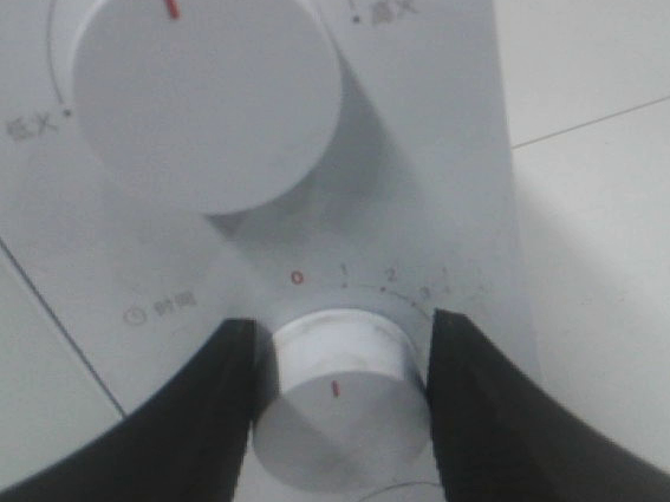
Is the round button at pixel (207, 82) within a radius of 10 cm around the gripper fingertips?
yes
